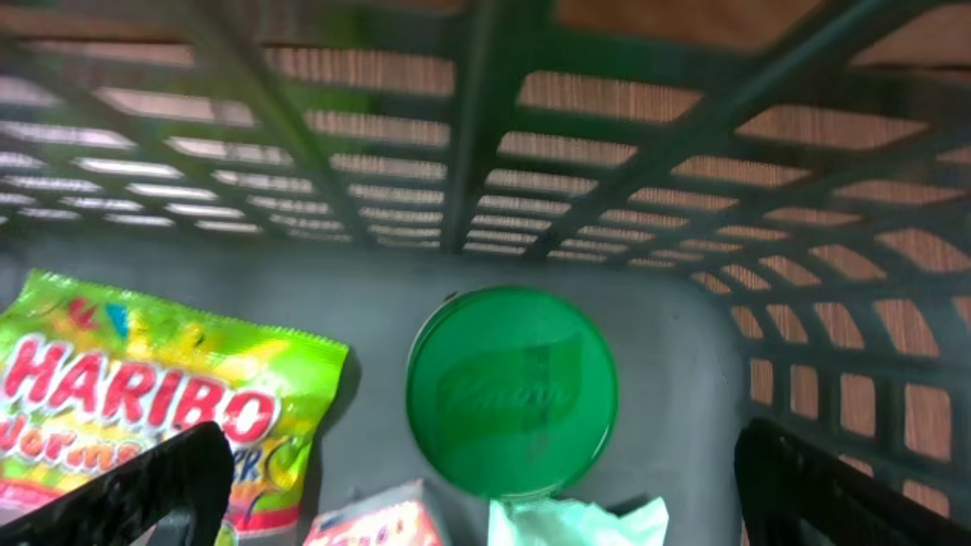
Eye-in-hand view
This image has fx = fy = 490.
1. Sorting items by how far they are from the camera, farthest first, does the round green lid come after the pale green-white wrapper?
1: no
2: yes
2
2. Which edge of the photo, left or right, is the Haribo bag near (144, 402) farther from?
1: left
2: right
2
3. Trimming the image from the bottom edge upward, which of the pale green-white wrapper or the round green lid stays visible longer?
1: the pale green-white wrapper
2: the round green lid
2
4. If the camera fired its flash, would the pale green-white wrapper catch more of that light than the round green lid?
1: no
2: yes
1
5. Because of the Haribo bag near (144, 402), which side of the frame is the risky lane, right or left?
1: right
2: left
2
